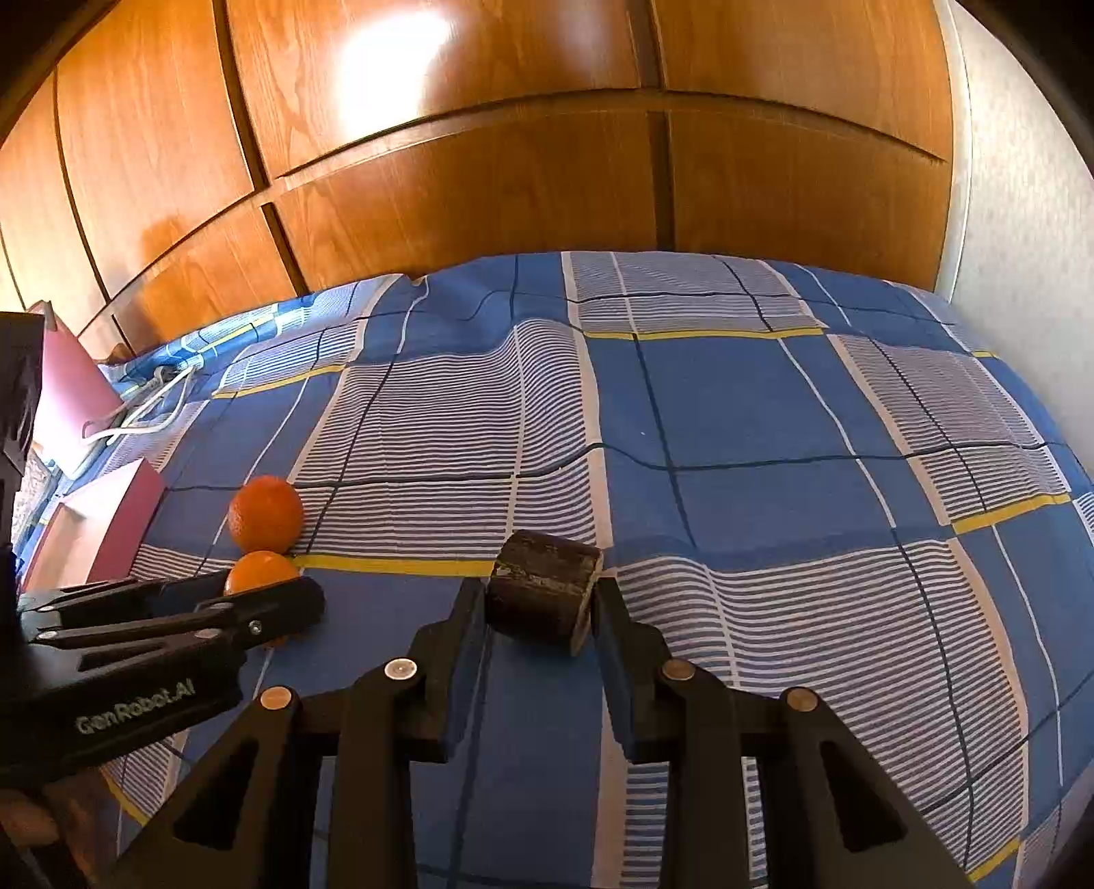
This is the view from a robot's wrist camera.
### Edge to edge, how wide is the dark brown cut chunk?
Approx. 2.8 cm.

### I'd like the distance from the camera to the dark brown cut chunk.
Approx. 11.0 cm.

